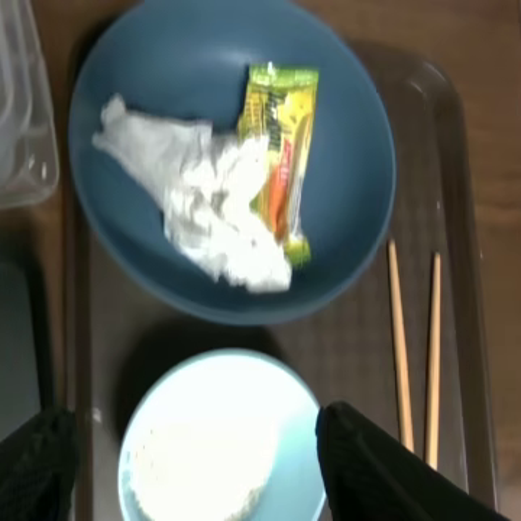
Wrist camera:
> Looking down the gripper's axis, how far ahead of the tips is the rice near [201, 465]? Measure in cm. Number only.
12.5
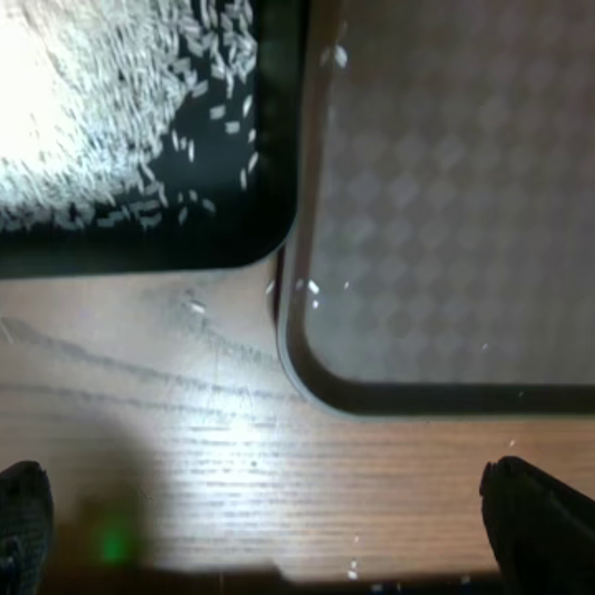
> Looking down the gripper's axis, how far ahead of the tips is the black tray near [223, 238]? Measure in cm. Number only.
14.1
